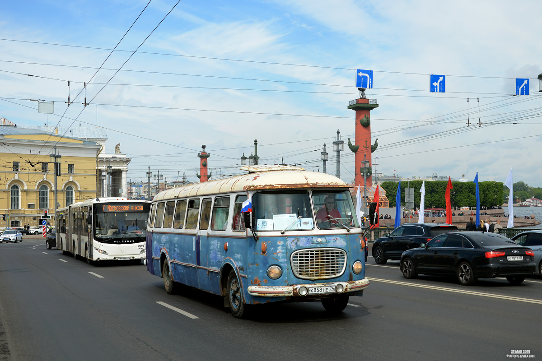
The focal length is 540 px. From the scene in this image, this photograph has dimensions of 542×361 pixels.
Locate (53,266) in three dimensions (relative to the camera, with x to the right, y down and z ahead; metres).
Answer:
(-9.05, 3.58, 22.34)

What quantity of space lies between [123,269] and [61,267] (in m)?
2.95

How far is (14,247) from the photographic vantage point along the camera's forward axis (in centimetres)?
4434

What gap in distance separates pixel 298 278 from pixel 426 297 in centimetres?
453

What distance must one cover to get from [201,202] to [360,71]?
71.8ft

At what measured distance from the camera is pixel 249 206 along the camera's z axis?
27.8 ft

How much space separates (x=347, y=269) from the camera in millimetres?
8820

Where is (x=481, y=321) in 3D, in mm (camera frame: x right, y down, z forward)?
(3428, 2301, 8750)

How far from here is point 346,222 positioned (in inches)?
357

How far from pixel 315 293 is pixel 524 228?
19.8 meters

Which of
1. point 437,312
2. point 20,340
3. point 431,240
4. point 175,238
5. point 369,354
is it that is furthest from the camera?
point 431,240

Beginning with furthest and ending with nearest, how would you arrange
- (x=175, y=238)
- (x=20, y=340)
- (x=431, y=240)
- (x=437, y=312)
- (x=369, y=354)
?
(x=431, y=240) → (x=175, y=238) → (x=437, y=312) → (x=20, y=340) → (x=369, y=354)

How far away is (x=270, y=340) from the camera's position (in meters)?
7.59

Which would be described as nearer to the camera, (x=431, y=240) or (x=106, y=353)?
(x=106, y=353)

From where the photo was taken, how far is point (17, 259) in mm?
27234

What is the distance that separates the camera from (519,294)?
39.8 ft

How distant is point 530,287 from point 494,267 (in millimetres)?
1118

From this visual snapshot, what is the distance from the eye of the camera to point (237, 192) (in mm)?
9391

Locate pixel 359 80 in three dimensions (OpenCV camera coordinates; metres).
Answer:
(5.13, -5.75, 31.00)

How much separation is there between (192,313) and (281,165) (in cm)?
339

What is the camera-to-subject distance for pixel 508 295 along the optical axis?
11.8 m

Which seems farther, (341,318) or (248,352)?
(341,318)

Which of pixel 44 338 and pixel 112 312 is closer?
pixel 44 338
